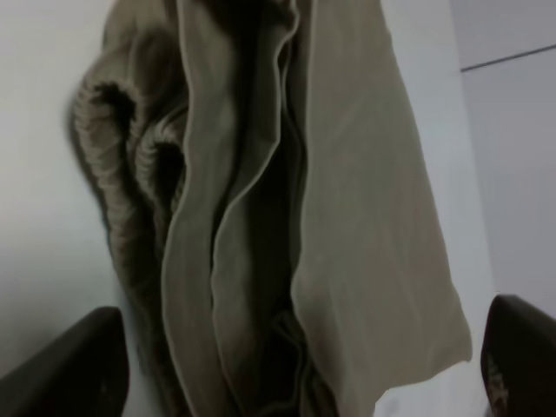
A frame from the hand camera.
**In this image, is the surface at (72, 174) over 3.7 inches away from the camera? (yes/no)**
yes

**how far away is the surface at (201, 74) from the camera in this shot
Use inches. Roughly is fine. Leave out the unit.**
6

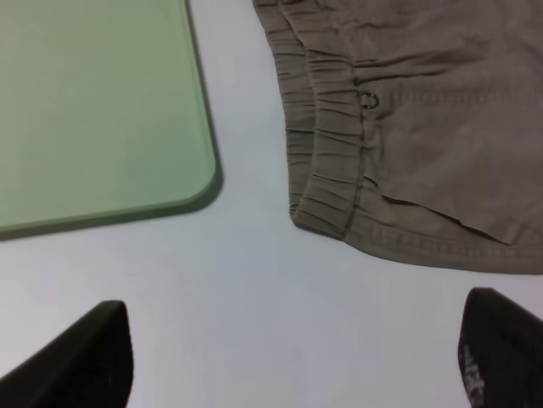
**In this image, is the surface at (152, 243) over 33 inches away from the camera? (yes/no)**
no

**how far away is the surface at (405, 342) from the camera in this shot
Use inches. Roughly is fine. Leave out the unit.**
14

